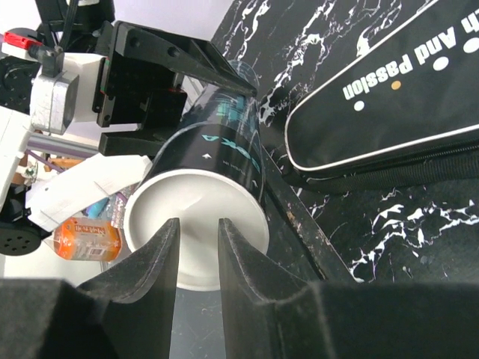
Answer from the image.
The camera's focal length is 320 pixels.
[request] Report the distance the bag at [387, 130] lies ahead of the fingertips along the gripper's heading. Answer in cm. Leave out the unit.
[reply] 16.4
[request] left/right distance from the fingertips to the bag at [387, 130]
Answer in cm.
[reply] right 18.4
